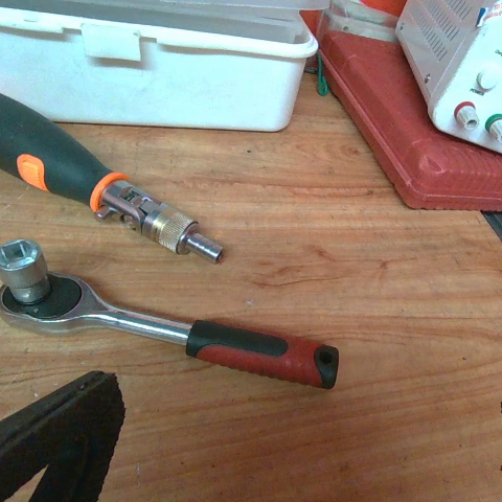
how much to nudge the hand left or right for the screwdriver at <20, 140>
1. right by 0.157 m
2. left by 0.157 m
2. left by 0.157 m

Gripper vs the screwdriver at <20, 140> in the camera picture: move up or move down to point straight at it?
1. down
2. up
2. up

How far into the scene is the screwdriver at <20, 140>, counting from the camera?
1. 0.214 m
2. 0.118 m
1. 0.214 m

